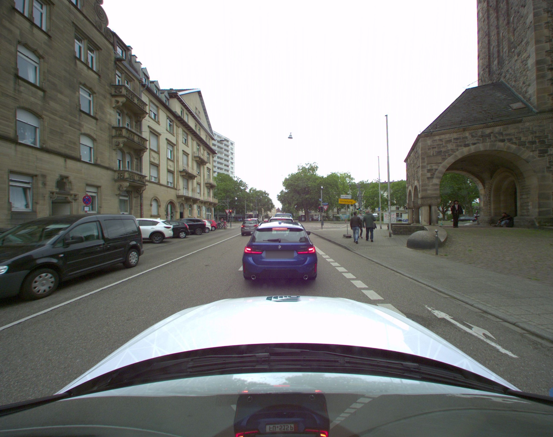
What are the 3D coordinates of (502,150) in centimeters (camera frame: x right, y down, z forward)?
(1309, -391, 1220)

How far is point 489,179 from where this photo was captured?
53.5 feet

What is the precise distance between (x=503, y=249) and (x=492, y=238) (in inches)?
115

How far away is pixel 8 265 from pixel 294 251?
570cm

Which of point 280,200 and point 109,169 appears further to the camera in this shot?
point 280,200

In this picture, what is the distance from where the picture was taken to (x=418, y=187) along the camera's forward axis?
14828mm

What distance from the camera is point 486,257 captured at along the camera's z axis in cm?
671

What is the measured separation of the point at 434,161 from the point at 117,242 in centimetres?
1724

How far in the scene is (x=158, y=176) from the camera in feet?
80.2

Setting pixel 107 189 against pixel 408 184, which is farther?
pixel 408 184

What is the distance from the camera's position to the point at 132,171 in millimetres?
18687

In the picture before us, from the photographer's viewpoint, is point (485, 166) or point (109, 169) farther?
point (109, 169)

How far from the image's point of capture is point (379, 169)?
2236cm

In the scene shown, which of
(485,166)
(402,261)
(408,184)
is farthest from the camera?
(408,184)

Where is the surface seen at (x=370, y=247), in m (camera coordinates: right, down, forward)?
(4.31, 1.42, 9.93)

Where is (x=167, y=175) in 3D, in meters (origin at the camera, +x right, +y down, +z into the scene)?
(-14.59, -5.32, 26.74)

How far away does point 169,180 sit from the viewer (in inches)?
1070

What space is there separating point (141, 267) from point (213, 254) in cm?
285

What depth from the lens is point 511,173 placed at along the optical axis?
13.9 metres

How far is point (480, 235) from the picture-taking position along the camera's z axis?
10.6 meters

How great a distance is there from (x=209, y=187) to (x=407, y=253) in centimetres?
3977

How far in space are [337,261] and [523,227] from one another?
1394 cm

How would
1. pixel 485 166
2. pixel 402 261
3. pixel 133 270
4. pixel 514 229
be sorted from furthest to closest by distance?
pixel 485 166
pixel 514 229
pixel 402 261
pixel 133 270
